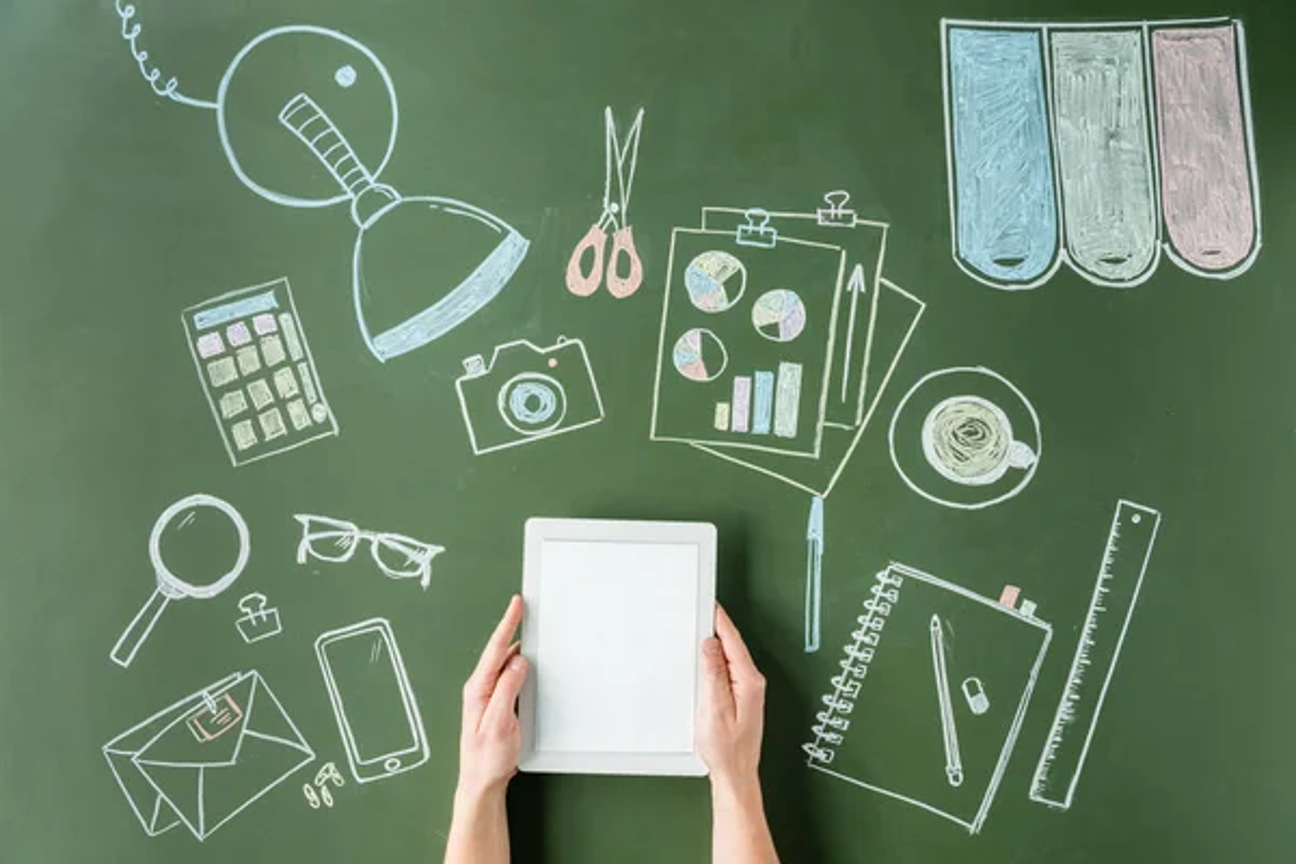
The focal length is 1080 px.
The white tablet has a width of 6.6 inches.
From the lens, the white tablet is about 40.6 inches away.
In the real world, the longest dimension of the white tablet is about 9.4 inches.
